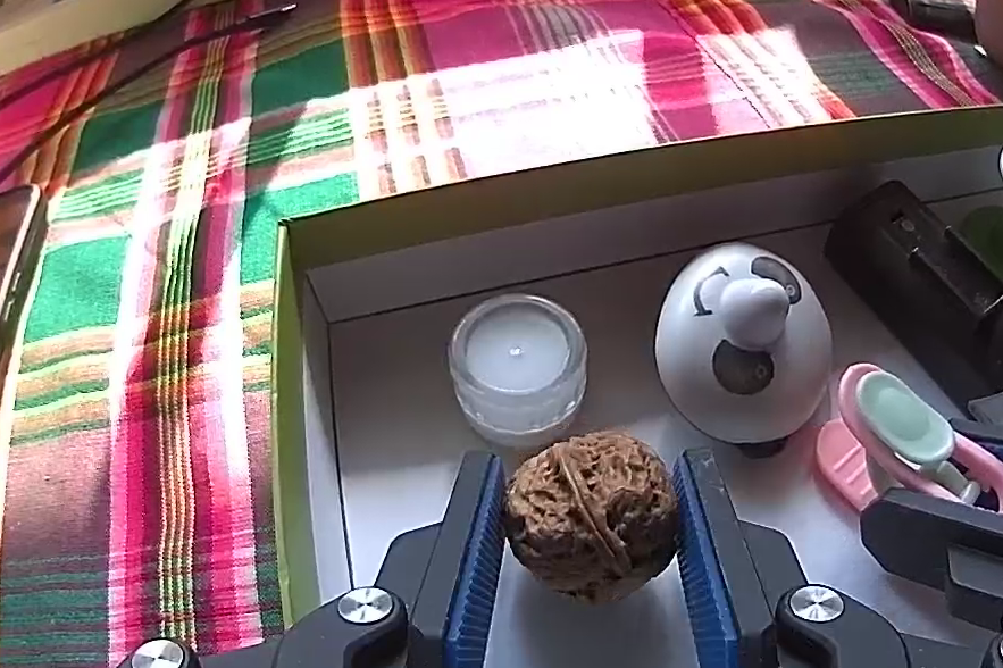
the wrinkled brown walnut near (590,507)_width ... 1.1in
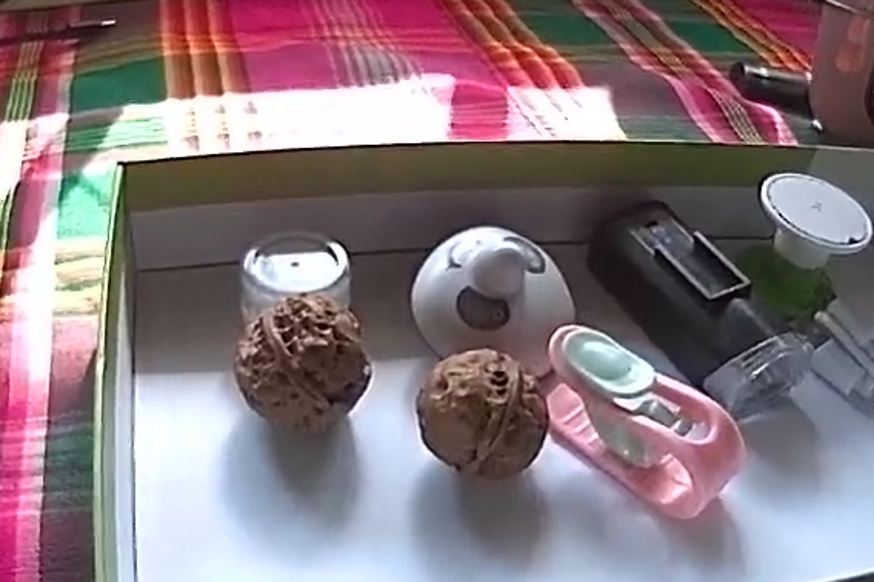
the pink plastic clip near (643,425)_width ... 1.0in
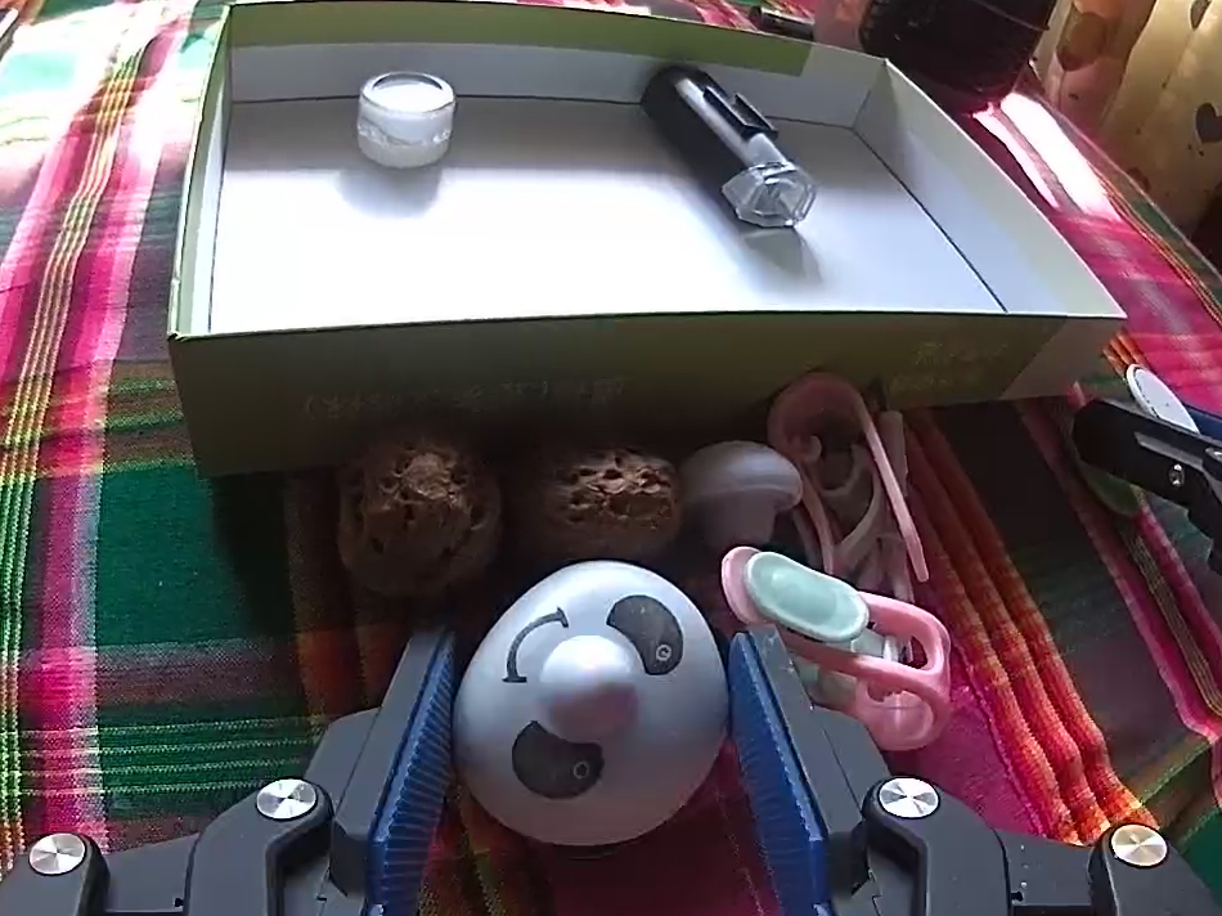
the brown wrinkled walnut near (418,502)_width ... 1.0in
